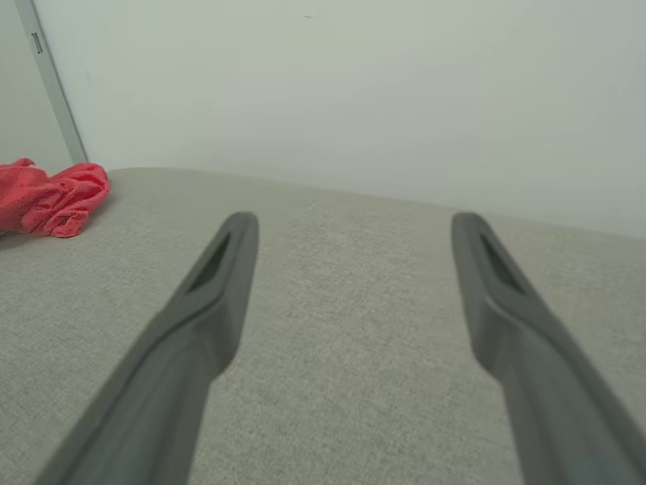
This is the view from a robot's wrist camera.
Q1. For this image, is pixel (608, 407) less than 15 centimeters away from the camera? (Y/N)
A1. Y.

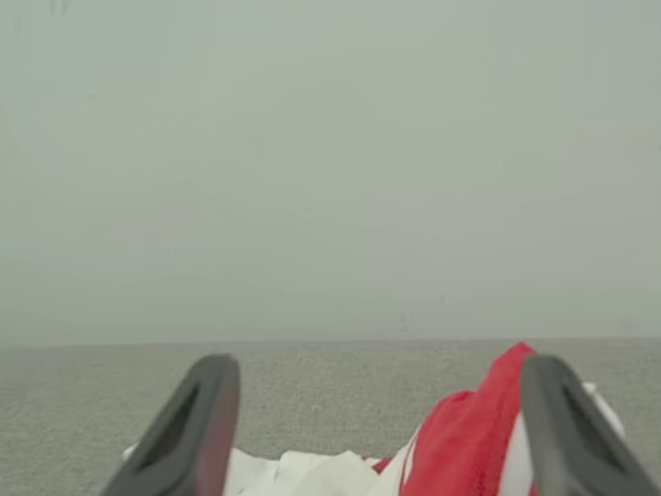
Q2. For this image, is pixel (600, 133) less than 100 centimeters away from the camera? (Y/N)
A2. Y.

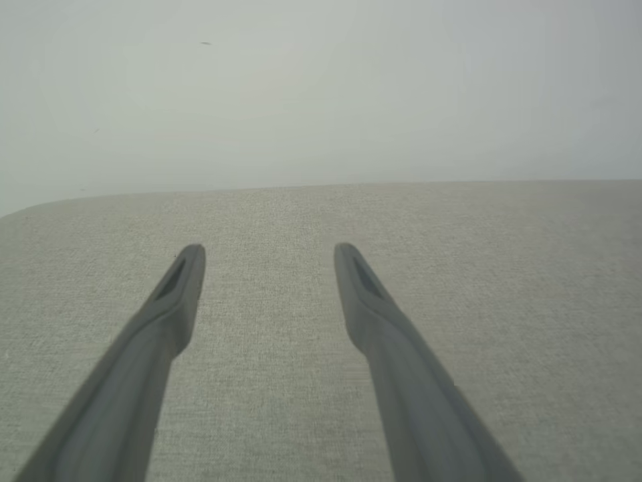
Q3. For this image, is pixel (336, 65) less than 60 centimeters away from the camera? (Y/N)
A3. Y.

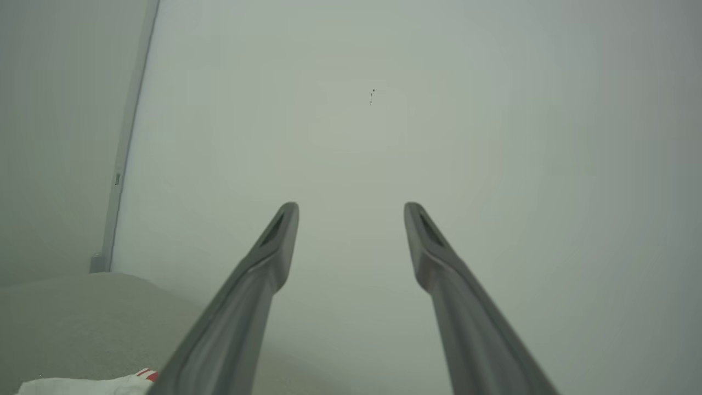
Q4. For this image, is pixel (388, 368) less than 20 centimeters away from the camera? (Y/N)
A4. N.

